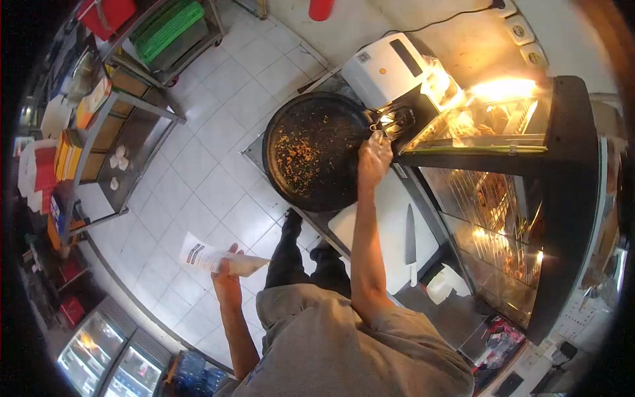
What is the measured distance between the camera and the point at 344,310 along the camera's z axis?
0.37 m

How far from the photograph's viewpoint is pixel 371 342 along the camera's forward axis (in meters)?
0.25

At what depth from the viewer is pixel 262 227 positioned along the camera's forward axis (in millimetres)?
1395

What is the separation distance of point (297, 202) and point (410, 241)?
1.534 ft

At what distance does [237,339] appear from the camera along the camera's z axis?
0.36 meters

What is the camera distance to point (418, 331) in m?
0.25

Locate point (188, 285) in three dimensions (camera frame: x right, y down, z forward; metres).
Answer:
(-1.117, 0.732, 1.297)

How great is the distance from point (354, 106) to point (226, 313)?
2.283ft

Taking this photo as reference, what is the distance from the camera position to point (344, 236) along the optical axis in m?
0.65

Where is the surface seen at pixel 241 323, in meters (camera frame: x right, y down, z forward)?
(-0.195, 0.301, 0.391)

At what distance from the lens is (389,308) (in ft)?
1.08

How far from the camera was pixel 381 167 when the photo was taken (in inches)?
19.66

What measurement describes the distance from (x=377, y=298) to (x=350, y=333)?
0.11 meters

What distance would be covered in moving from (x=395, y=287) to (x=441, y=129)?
61.4 centimetres

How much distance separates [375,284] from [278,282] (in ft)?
1.29

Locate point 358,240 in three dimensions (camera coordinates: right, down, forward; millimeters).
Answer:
(82, 102, 466)

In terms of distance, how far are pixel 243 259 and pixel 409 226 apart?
58.9 centimetres

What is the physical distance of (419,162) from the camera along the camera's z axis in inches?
20.46
